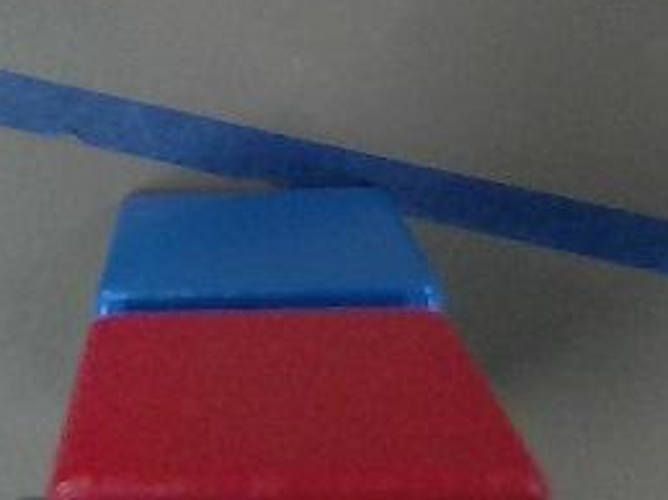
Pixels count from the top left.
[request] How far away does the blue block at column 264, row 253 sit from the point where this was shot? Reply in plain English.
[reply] In this image, the depth of the blue block at column 264, row 253 is roughly 0.181 m.
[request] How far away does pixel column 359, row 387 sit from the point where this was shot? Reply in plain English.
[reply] In this image, the depth of pixel column 359, row 387 is roughly 0.147 m.
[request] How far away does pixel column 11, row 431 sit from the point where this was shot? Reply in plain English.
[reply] In this image, the depth of pixel column 11, row 431 is roughly 0.224 m.
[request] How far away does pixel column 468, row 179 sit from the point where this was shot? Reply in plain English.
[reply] In this image, the depth of pixel column 468, row 179 is roughly 0.218 m.
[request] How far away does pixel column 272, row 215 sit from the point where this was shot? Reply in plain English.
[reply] In this image, the depth of pixel column 272, row 215 is roughly 0.199 m.
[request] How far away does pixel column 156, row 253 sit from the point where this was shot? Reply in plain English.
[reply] In this image, the depth of pixel column 156, row 253 is roughly 0.181 m.
